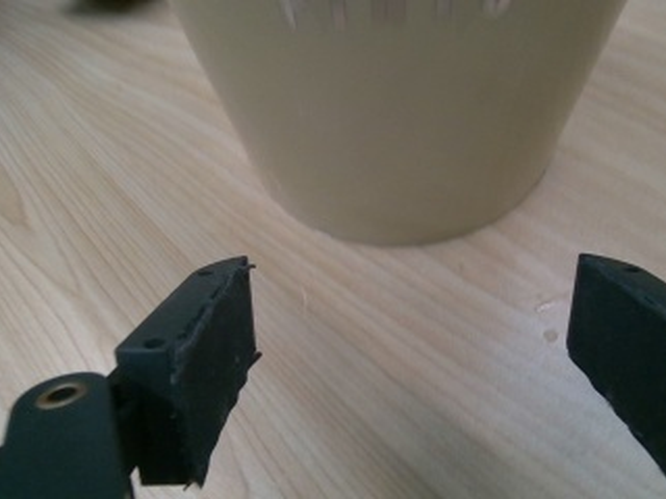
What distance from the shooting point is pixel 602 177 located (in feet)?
0.571

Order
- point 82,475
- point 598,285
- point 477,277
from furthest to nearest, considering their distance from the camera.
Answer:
1. point 477,277
2. point 598,285
3. point 82,475

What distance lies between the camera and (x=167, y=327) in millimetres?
72

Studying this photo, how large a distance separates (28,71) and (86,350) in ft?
0.633

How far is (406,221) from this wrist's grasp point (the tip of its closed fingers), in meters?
0.048

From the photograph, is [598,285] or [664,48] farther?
[664,48]

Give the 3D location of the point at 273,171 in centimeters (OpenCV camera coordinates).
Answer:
(-2.1, -2.8, 16.4)

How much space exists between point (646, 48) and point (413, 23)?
19.1 centimetres

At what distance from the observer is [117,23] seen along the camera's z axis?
28.8 centimetres

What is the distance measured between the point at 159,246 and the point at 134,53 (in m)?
0.144

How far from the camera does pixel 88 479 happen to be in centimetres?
5.0

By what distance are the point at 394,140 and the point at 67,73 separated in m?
0.227

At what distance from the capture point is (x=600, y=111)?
0.193m

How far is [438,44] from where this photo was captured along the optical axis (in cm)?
9.8

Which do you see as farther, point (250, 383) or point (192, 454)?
point (250, 383)

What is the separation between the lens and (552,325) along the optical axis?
0.146 meters

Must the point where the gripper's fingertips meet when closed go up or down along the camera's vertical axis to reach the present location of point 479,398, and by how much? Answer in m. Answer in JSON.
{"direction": "down", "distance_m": 0.040}

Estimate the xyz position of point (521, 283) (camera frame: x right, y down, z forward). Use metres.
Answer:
(0.067, 0.012, 0.155)

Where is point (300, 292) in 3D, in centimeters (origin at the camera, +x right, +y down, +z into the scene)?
(-1.1, 1.6, 16.7)

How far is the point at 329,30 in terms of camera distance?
0.099 metres

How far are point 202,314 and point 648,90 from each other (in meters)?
0.223

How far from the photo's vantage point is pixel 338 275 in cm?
16.8

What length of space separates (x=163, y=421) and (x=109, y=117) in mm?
212

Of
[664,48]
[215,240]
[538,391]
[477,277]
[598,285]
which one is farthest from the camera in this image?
[664,48]

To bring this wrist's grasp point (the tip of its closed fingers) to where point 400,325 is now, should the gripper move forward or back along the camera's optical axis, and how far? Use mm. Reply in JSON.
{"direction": "forward", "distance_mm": 43}

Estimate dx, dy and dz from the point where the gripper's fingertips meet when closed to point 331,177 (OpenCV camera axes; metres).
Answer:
(-0.019, -0.029, 0.033)

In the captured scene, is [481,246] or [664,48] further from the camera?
[664,48]
